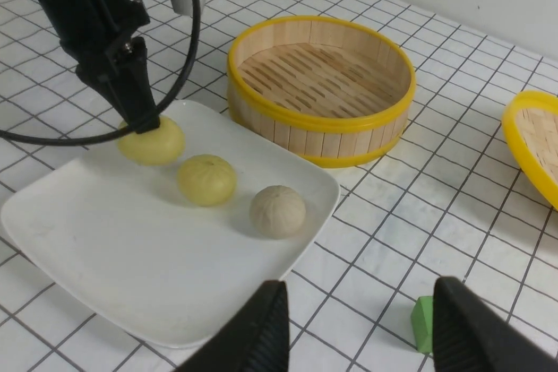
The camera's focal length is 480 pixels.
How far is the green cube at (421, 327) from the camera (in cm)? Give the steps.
Real size: about 4.5 cm
Edges: (421, 352), (422, 296)
Size in the image = sqrt((422 - 421)^2 + (352 - 296)^2) = 56 px
Depth = focal length * real size / size in the image = 480 * 4.5 / 56 = 38.6 cm
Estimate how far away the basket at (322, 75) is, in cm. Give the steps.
Real size: about 22.5 cm
Edges: (234, 42), (404, 127)
Size in the image = sqrt((404 - 234)^2 + (127 - 42)^2) = 190 px
Depth = focal length * real size / size in the image = 480 * 22.5 / 190 = 56.8 cm
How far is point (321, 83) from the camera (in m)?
0.601
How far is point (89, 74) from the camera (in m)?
0.375
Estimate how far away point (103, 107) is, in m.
0.568
